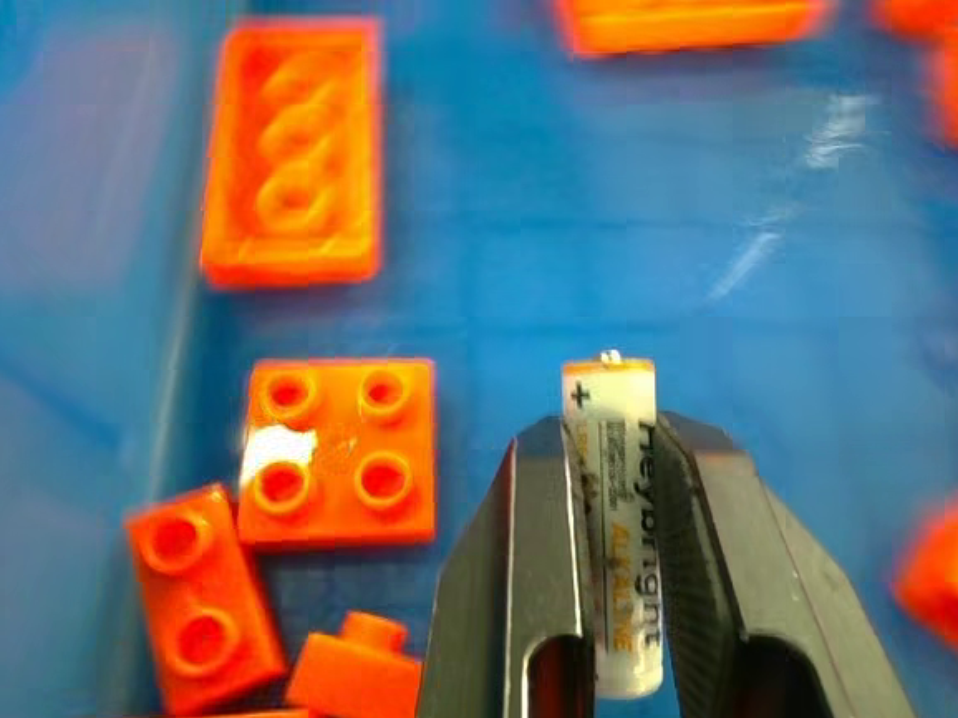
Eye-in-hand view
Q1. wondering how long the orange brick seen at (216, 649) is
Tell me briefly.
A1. I'd say 1.2 inches.

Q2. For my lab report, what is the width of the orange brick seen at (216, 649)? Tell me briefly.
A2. I'd say 0.7 inches.

